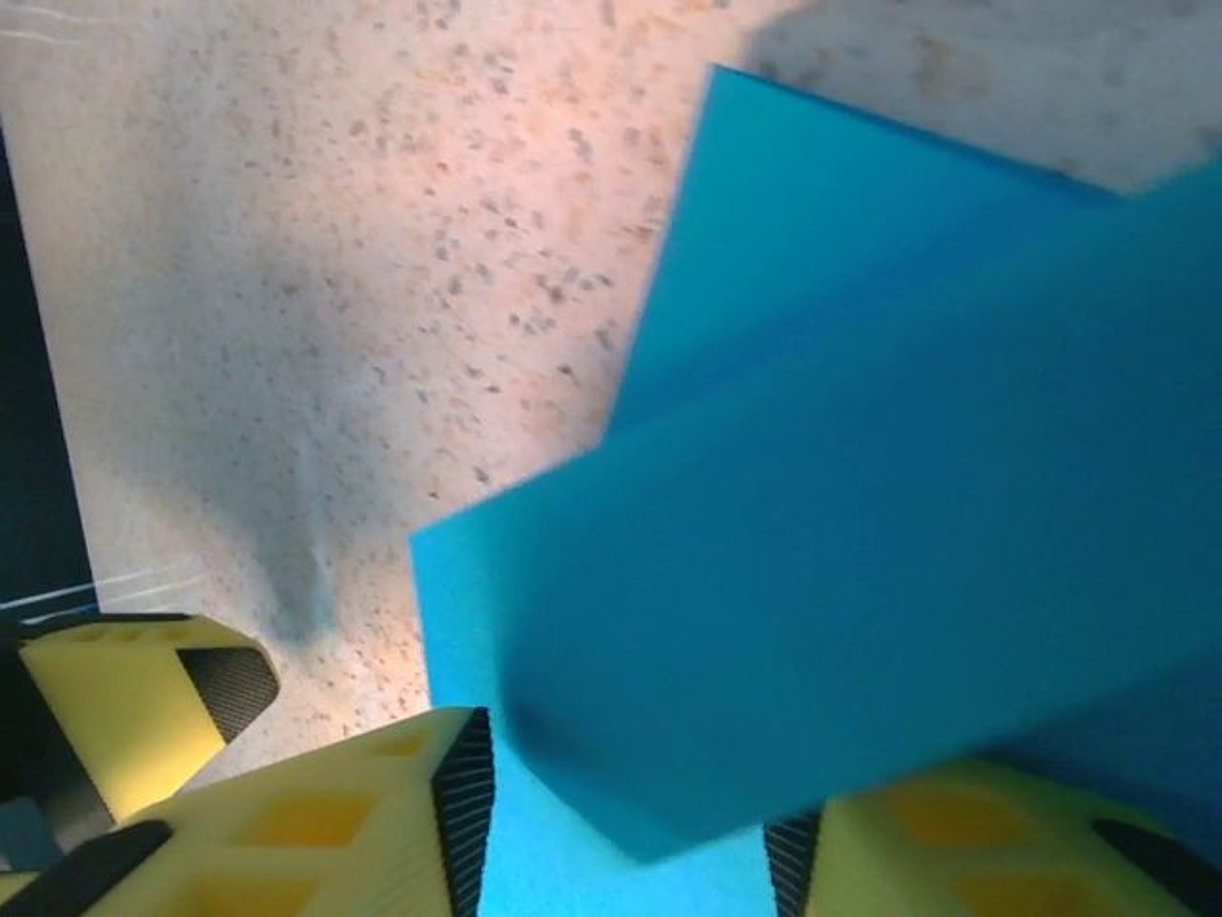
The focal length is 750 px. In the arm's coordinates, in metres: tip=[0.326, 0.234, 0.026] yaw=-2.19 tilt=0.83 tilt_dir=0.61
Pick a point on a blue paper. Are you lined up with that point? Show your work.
Blue paper: at (787, 211)
Where the gripper would land if it went straight down: (721, 689)
Error right in the image ≈ 0.014 m
Error up in the image ≈ 0.064 m
Image right, in the arm's axes = (cos(yaw), sin(yaw)) = (cos(-2.19), sin(-2.19)) = (-0.580, -0.814)
Image up, in the arm's axes = (-sin(yaw), cos(yaw)) = (0.814, -0.580)
Move = error right · image right + error up · image up = 0.014 · (-0.580, -0.814) + 0.064 · (0.814, -0.580) = (0.044, -0.049) m
Target = tip + move = (0.326, 0.234) + (0.044, -0.049) = (0.370, 0.185) m
Length of the move = √(0.044² + (-0.049)²) = 0.066 m
Lined up (within 0.02 m)? 0.066 ≥ 0.02, so no
